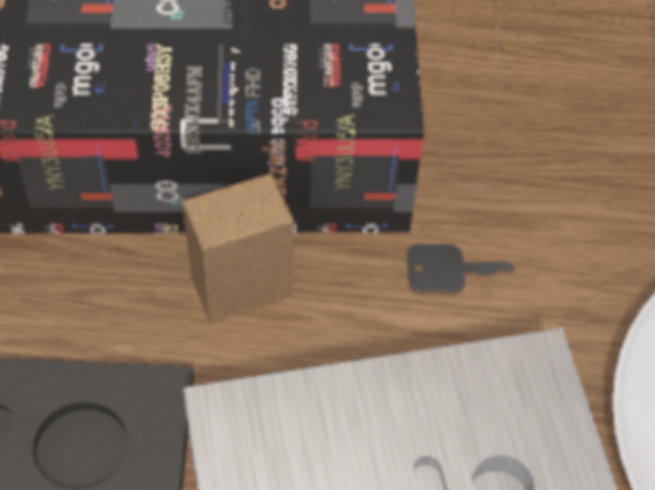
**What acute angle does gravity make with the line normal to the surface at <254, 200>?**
roughly 0 deg

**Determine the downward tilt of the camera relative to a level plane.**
roughly 57 deg

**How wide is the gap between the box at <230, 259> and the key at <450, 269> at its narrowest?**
roughly 51 millimeters

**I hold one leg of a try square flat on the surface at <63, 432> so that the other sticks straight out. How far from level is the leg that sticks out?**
roughly 89 deg

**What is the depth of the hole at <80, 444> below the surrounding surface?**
roughly 7 millimeters

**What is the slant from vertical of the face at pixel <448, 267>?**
roughly 90 deg

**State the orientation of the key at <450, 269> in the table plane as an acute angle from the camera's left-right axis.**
roughly 1 deg

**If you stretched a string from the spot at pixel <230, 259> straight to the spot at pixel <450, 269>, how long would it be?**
roughly 105 millimeters

